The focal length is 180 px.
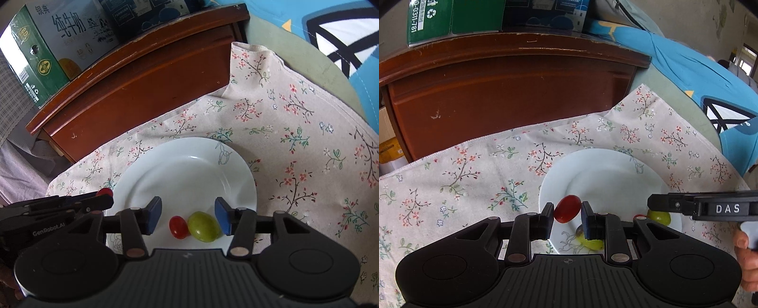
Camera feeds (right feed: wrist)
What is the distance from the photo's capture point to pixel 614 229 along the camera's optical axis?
8.4 centimetres

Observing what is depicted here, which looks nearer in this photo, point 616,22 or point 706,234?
point 706,234

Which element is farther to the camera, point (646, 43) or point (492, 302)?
point (646, 43)

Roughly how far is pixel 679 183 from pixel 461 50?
15.80 inches

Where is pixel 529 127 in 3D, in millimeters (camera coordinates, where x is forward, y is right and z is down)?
(289, -67, -62)

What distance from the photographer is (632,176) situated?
270 millimetres

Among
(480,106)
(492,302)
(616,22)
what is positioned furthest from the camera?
(616,22)

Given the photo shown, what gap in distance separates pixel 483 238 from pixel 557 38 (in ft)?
0.748

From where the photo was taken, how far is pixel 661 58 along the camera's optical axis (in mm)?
286

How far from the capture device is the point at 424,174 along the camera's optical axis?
0.190m

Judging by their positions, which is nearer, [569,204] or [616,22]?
[569,204]

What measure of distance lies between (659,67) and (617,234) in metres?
0.370

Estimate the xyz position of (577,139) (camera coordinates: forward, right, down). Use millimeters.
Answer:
(313, 14, -44)

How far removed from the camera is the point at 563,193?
0.721 ft

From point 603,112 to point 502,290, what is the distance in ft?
1.215

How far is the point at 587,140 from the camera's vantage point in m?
0.319

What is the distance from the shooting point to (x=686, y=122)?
0.903 feet

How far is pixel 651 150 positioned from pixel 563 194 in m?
0.224

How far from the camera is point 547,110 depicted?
0.292m

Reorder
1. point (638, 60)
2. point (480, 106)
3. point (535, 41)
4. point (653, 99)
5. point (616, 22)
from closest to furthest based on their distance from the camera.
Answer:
point (535, 41) < point (480, 106) < point (638, 60) < point (653, 99) < point (616, 22)

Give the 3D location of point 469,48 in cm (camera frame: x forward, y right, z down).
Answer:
(13.9, -10.7, -12.4)

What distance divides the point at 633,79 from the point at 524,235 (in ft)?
1.281

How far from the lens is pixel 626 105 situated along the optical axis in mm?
350
